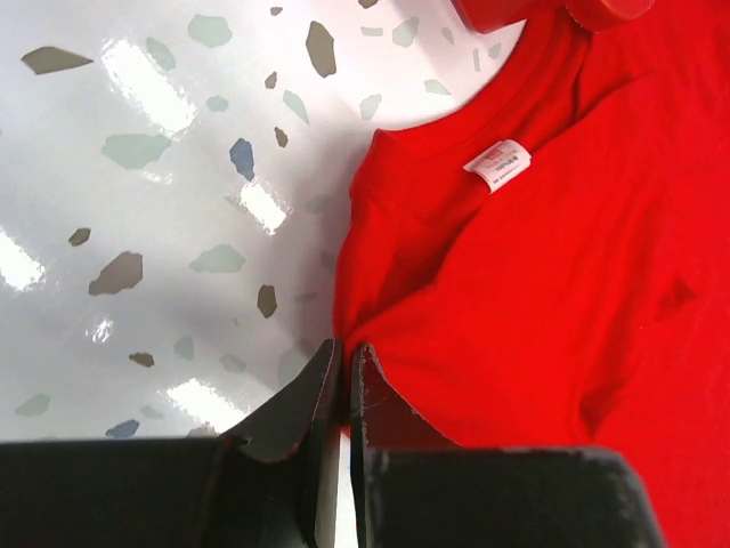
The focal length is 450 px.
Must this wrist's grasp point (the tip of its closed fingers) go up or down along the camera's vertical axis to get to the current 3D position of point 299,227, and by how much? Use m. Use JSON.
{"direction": "up", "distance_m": 0.045}

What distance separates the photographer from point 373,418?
0.084 metres

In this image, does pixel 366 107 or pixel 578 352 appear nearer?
pixel 366 107

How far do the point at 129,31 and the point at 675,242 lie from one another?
33.7 centimetres

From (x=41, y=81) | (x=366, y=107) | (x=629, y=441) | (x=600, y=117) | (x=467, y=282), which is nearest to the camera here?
(x=41, y=81)

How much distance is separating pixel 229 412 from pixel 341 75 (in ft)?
0.489

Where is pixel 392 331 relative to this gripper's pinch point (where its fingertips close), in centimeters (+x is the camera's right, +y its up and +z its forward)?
(1.7, 0.0, 5.0)

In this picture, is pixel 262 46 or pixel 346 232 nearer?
pixel 262 46

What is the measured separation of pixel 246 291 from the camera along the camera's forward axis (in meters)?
0.182

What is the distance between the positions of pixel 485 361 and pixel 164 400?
15.6cm

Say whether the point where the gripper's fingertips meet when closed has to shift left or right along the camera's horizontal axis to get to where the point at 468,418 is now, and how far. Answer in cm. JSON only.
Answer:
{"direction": "right", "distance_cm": 5.9}

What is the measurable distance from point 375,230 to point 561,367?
0.526 feet

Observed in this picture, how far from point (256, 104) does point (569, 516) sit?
0.176 m

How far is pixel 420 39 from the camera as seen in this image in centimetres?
20.1

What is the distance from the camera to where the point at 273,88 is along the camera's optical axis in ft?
0.575

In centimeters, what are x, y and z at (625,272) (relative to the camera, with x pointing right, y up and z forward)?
(16.2, 0.3, 28.3)

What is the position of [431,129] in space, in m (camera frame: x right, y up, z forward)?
(0.028, 0.069, 0.206)

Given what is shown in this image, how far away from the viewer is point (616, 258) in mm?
278

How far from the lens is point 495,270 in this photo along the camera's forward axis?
0.232 m

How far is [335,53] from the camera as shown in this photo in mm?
185

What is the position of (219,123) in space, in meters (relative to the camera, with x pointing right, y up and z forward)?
(-0.058, 0.058, 0.168)

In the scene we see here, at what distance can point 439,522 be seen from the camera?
1.18 inches

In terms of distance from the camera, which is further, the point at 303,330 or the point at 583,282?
the point at 583,282

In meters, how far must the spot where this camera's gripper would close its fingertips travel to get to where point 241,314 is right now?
0.057

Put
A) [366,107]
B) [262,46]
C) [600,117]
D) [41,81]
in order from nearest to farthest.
1. [41,81]
2. [262,46]
3. [366,107]
4. [600,117]

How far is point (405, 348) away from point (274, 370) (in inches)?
2.36

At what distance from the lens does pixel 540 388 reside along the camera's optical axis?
262mm
